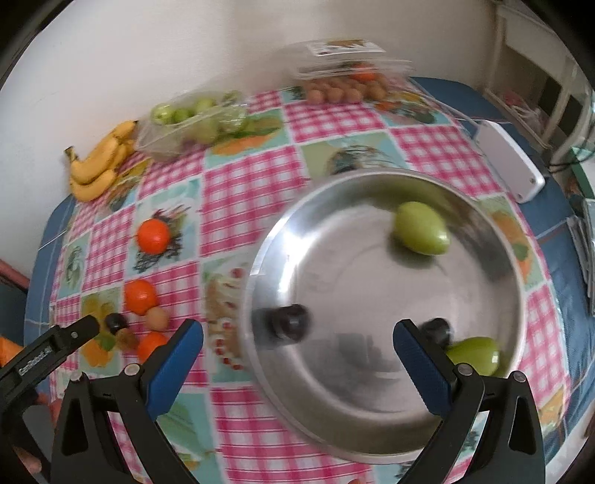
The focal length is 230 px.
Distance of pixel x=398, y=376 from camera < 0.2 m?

Yes.

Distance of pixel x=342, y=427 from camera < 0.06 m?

No.

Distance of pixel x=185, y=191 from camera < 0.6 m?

Yes.

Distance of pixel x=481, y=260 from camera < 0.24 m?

Yes.

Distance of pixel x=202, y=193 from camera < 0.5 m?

Yes.

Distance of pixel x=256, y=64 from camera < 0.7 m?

Yes.

